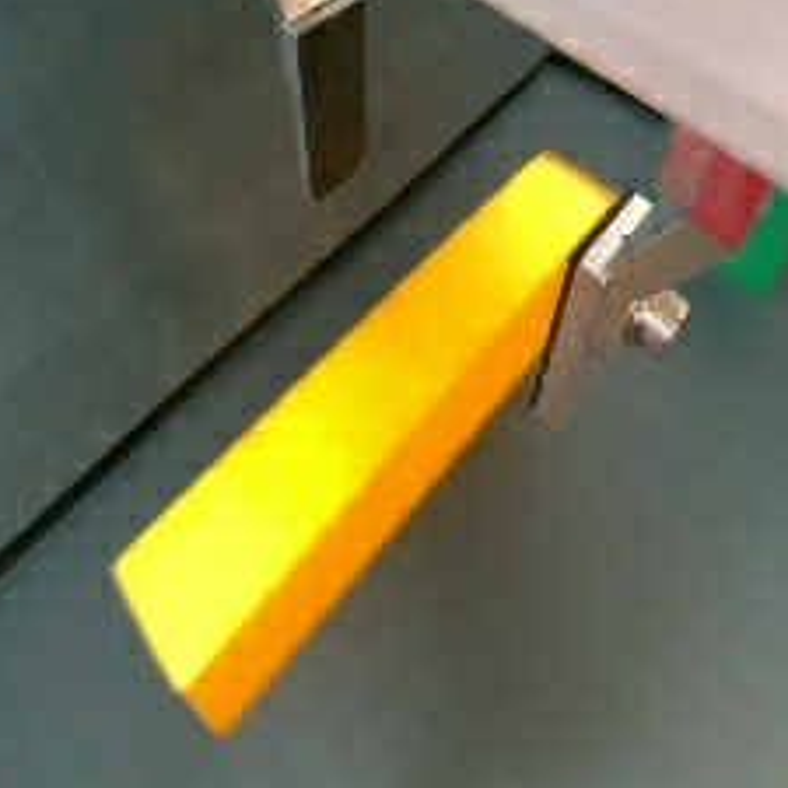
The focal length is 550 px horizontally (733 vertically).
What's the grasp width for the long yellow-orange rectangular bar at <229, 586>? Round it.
5 centimetres.
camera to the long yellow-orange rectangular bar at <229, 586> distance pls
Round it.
15 centimetres.
